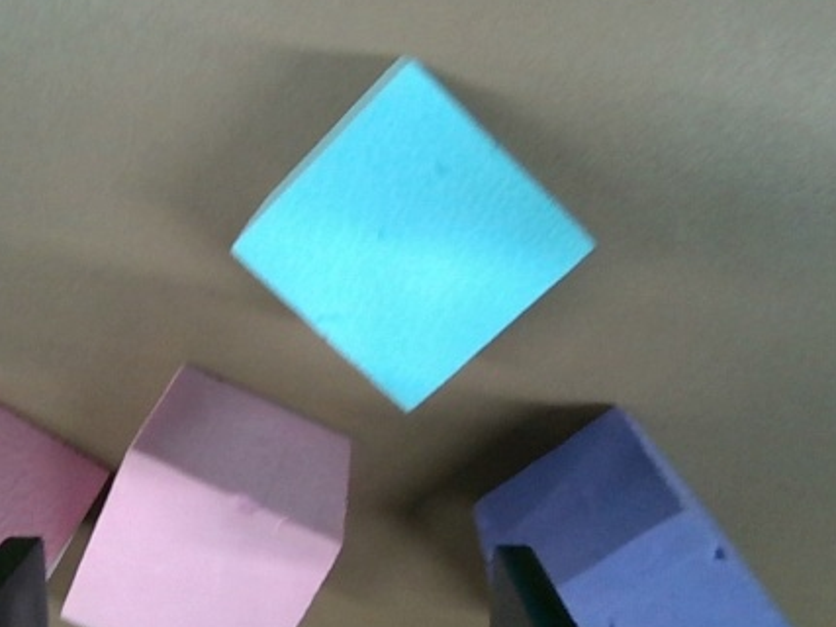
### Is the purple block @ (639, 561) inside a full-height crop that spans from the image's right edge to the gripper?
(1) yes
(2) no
(1) yes

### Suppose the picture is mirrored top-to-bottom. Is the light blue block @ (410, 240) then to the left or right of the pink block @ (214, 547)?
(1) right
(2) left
(1) right

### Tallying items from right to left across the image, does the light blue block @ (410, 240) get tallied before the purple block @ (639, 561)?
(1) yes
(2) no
(2) no

